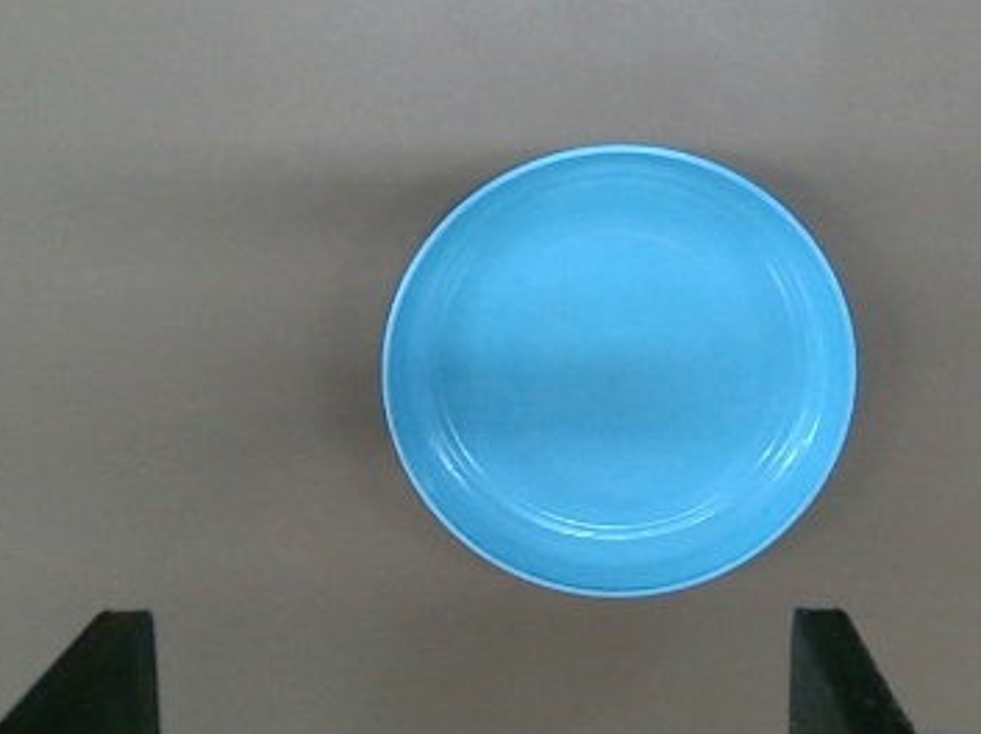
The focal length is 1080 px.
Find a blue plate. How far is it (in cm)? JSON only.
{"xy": [621, 354], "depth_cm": 46.9}
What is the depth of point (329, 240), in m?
0.466
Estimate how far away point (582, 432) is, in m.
0.475
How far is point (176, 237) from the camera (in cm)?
46.7
